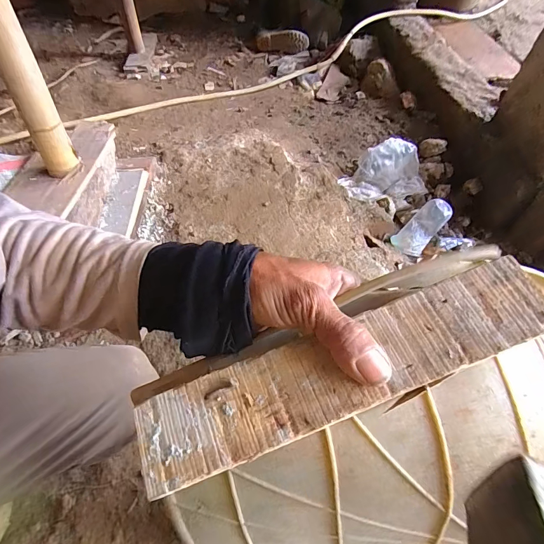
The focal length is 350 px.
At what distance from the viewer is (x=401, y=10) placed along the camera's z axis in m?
1.856

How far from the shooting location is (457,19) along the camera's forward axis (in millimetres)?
2094

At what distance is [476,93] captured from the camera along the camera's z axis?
129.7 centimetres

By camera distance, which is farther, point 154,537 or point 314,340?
point 154,537

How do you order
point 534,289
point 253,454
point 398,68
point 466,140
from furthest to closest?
point 398,68 > point 466,140 > point 534,289 > point 253,454

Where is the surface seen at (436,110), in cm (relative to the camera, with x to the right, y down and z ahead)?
(61.8, -60.6, 133.3)

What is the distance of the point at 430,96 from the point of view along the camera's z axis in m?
1.404

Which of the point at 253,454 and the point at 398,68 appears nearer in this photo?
the point at 253,454

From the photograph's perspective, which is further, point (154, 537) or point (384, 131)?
point (384, 131)

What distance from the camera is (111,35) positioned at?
2.146 m

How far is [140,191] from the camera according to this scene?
3.139 ft

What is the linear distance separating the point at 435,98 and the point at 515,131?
44.6cm

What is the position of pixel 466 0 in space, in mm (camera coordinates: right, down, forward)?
(1137, -1590, 2076)

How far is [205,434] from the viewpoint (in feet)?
0.667

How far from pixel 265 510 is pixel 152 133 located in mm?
1332

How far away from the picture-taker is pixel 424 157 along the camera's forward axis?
122.2cm

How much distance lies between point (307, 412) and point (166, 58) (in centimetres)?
214.1

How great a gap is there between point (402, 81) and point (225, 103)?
77.1cm

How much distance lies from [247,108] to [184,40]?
0.909 meters

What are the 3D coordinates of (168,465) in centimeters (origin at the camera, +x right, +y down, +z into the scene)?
(-5.8, 10.8, 19.9)

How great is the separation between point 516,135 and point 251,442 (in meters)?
1.194

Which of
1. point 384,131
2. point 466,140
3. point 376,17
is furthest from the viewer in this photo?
point 376,17

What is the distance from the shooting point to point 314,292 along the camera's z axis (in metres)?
0.211
